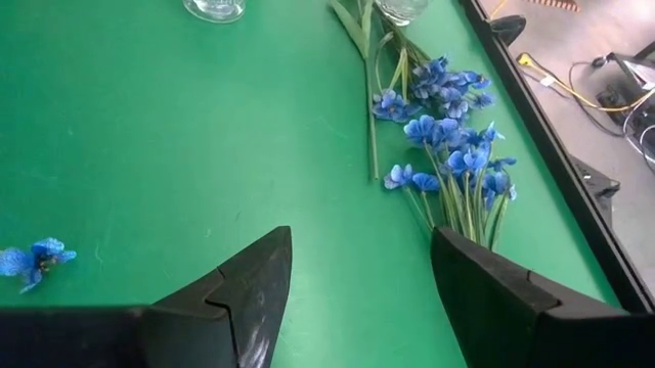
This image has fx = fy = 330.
1. Find out if pixel (630, 164) is farther than 1000mm from the camera
Return a boolean.
True
2. Let me know whether the loose blue blossom @ (30, 259) is farther from the camera than 410mm. Return a boolean.
False
3. What's the z-distance of pixel (218, 143) from the camera (mm)? Just the number.
285
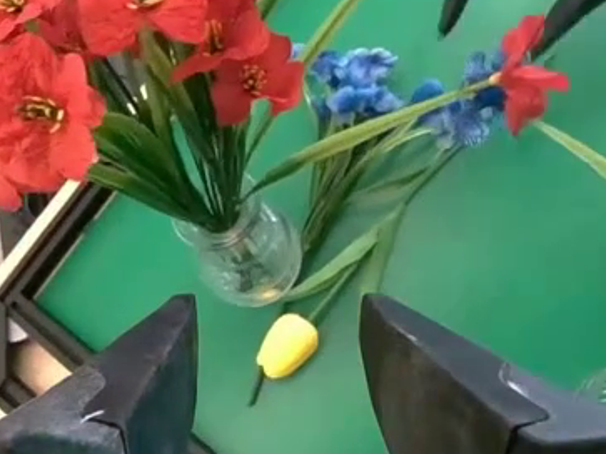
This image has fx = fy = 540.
4. Find out if pixel (2, 327) is farther than 200mm from the camera
Return a boolean.
True
5. Let me know whether the stray red blossom @ (523, 70) is farther from the camera than 100mm. Return a boolean.
True
6. What's the z-distance of pixel (95, 204) from the camera (mm)? Just the number.
438
